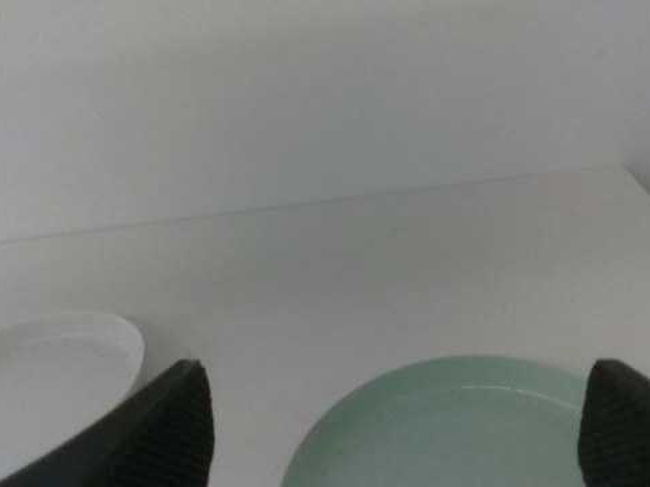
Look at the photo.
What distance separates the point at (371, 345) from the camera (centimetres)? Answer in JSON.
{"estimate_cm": 41.4}

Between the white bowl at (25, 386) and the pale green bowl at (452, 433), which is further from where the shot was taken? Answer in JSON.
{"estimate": "white bowl"}

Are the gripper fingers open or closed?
The gripper fingers are open, with a wide gap between them.

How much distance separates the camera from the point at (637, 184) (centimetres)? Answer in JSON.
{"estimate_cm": 56.9}

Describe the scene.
A pale green plate or shallow dish and a white one rest on a plain white surface, both cut off by the photo's edges. A pale, plain wall or panel rises behind them. Two dark, ridged gripper fingers reach in at the lower left and right.

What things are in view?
A pale green dish, a white dish, a white surface, a pale wall or panel and two dark gripper fingers are in view.

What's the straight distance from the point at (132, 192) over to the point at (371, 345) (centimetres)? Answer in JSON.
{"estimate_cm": 36.0}

